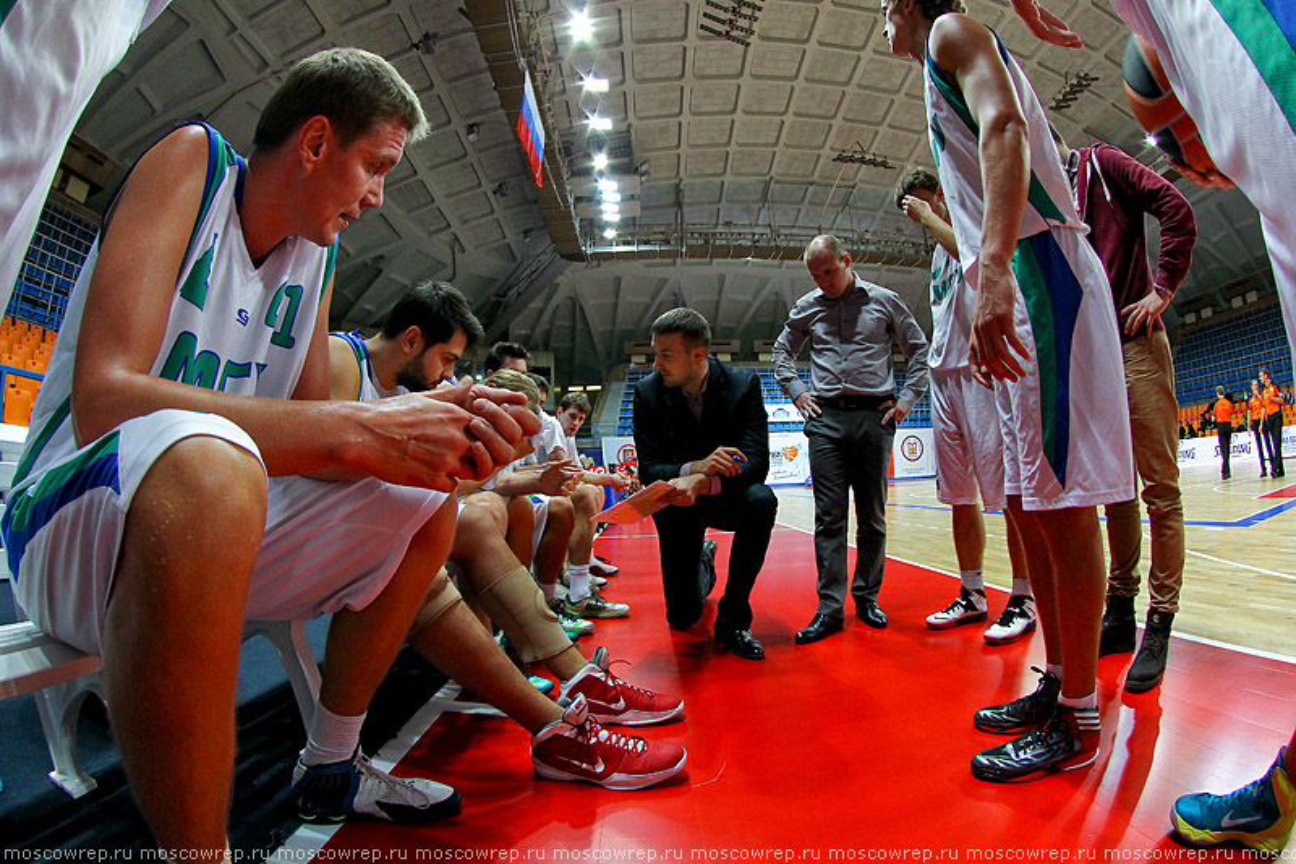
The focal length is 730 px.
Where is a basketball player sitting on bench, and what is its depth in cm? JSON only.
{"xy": [504, 579], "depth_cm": 195.0}
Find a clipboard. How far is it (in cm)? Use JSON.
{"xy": [637, 504], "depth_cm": 227.0}
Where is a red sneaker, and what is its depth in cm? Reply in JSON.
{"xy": [601, 754], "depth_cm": 161.0}
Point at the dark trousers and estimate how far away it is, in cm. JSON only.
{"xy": [835, 482], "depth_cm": 314.1}
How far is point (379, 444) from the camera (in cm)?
105.3
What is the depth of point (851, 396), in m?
3.236
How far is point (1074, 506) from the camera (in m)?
1.615
